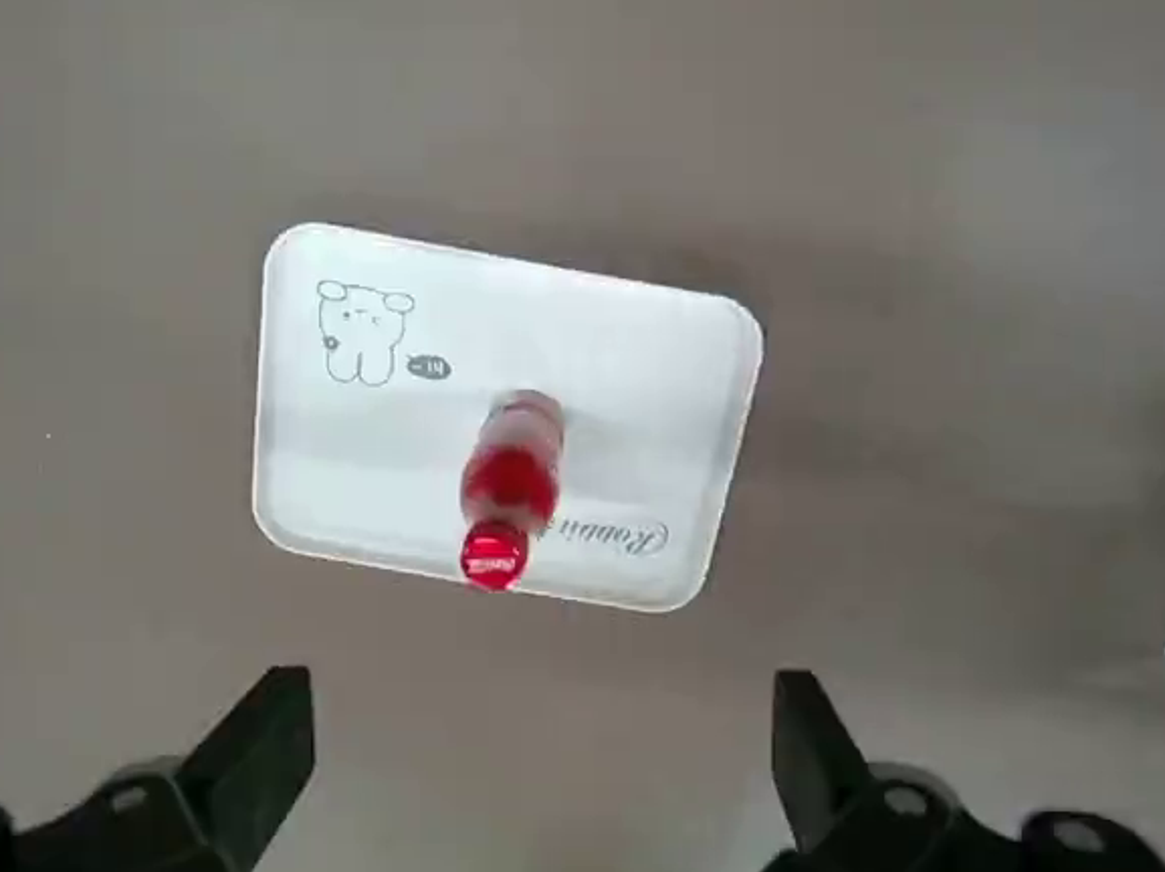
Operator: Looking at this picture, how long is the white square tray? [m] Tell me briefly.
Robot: Roughly 0.314 metres at its longest.
